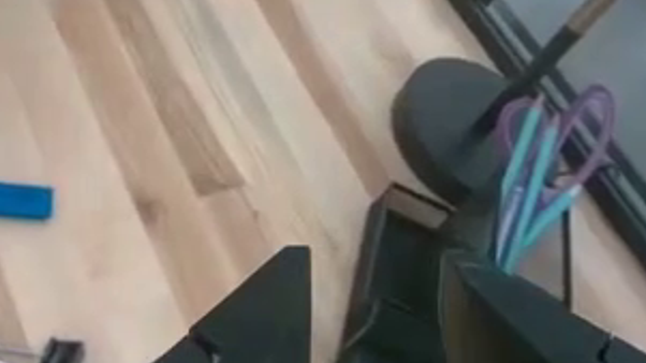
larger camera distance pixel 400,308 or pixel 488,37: pixel 488,37
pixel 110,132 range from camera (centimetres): 47.5
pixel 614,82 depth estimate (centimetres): 247.6
